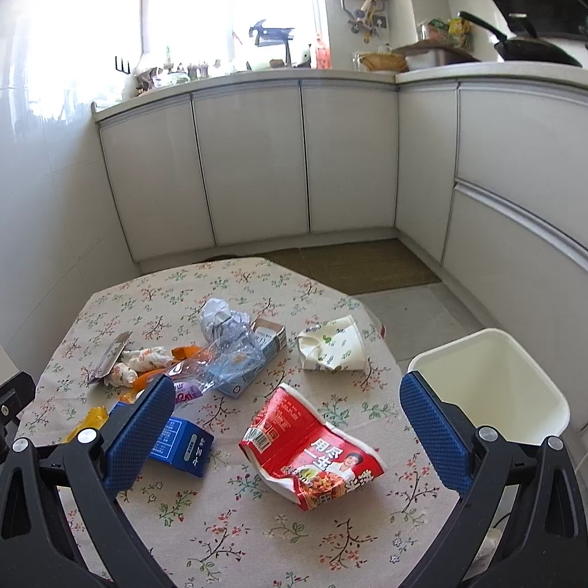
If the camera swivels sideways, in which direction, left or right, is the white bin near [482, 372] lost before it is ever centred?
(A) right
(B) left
(B) left
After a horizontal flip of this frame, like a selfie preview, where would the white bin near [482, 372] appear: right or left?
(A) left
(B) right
(A) left
